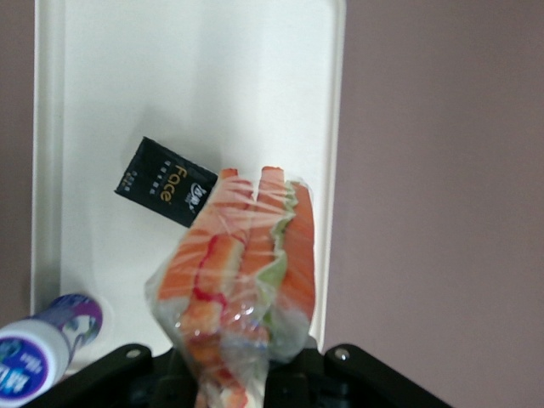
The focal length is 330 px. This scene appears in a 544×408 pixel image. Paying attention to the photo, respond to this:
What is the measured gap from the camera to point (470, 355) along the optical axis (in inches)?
13.68

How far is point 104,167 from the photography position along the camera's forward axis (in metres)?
0.30

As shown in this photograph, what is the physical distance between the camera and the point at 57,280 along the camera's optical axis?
11.70 inches

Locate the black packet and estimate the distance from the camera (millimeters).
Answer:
(166,193), 276 millimeters

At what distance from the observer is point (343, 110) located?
1.040ft

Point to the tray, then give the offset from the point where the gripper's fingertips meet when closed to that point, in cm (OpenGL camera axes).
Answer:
[127,93], offset (-12.4, 15.4, -14.0)

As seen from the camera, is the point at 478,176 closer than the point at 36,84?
No

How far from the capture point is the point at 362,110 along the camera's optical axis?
31.9 centimetres

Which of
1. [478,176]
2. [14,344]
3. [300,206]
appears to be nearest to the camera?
[300,206]

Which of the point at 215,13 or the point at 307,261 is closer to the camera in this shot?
the point at 307,261

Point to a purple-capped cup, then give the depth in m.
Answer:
[48,344], 0.225 m

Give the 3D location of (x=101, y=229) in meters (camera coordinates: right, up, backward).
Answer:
(-0.160, -0.023, -0.299)

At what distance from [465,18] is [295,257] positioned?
340 mm

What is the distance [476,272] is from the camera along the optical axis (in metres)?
0.34

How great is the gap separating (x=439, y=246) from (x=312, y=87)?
0.21m

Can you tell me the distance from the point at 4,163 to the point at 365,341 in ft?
1.24

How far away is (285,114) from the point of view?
31.0 cm

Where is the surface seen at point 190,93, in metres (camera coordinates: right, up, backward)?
(-0.078, 0.102, -0.301)

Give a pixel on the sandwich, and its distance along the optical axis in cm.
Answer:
(246, 264), 11.6 cm

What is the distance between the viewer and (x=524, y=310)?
1.152 feet

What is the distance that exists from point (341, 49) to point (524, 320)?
34.7 cm
